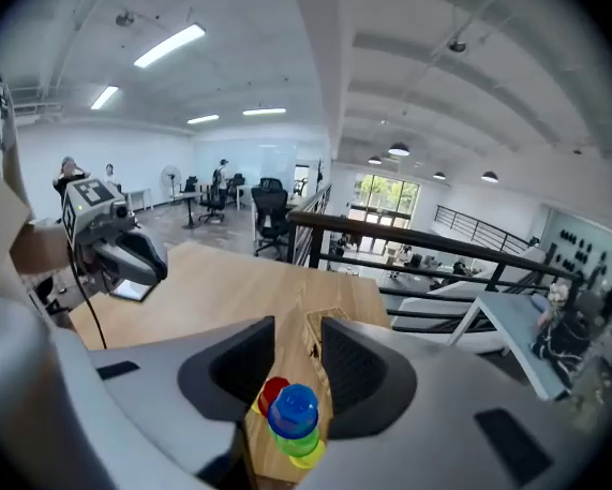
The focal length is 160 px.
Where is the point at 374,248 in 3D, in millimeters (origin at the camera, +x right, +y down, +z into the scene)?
(2281, 113, 5182)

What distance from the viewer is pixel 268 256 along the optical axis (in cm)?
256.1

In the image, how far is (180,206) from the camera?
4783mm

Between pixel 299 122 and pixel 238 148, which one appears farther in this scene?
pixel 238 148

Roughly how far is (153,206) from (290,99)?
5659 mm

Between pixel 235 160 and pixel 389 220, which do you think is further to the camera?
pixel 389 220

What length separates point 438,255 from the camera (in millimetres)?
4876

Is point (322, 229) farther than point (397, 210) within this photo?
No

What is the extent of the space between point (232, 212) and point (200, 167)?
9.672ft

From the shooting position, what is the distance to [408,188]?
5981mm

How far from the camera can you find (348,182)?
6.404 meters

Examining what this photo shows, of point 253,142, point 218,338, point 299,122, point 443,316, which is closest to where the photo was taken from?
point 218,338

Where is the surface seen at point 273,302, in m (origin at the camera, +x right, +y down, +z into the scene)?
(-0.125, 0.228, 0.610)

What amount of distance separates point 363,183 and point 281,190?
5.405 meters

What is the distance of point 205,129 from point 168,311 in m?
7.212

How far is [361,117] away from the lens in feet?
13.652

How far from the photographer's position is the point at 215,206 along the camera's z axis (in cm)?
365.2

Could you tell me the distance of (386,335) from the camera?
0.079 m

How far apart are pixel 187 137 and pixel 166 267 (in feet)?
25.153

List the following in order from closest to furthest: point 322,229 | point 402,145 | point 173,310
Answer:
1. point 173,310
2. point 322,229
3. point 402,145

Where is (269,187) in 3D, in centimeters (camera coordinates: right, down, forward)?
(-46.8, -74.9, 198.7)

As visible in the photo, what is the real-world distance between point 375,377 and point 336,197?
7012 millimetres

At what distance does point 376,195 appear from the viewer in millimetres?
6326
